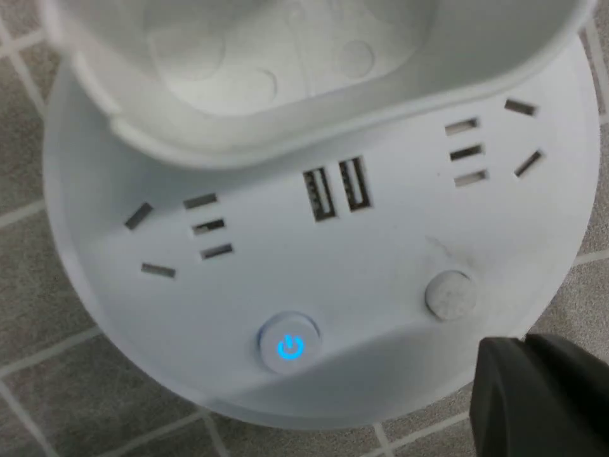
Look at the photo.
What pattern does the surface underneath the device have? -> It is speckled grey with lighter lines crossing it like a tile grid.
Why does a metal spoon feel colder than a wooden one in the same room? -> Metal conducts heat away from your hand faster than wood does.
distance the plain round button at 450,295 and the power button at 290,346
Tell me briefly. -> About 4.2 cm, straight-line.
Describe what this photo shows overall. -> A pale, rounded plastic device sits on a grey surface crossed by light lines, with an open, hollow pale container at the top of the view. The device has slots and round buttons on its face. A dark object pokes in at the lower right corner.
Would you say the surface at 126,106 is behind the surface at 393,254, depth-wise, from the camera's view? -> no
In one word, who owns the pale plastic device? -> Unknown
